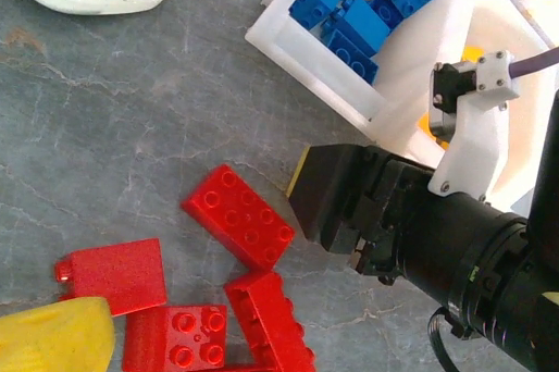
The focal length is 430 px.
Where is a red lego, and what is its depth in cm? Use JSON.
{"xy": [124, 272], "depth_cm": 19.6}
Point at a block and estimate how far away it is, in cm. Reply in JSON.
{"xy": [273, 334], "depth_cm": 23.1}
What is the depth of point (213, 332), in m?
0.23
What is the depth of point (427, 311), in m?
0.35
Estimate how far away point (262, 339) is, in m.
0.24
